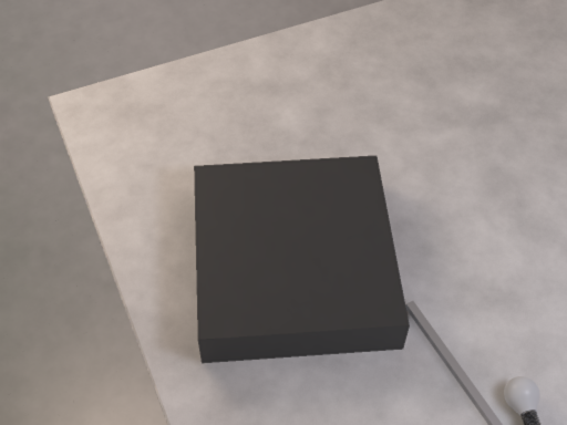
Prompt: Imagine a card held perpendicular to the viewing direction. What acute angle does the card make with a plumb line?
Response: About 54°.

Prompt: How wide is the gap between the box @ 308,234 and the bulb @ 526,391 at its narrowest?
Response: About 111 millimetres.

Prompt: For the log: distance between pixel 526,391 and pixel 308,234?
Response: About 282 millimetres.

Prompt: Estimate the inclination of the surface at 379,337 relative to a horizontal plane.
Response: About 90°.

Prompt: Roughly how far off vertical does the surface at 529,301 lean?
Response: About 90°.

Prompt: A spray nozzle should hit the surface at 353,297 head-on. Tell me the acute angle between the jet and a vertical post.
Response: About 0°.

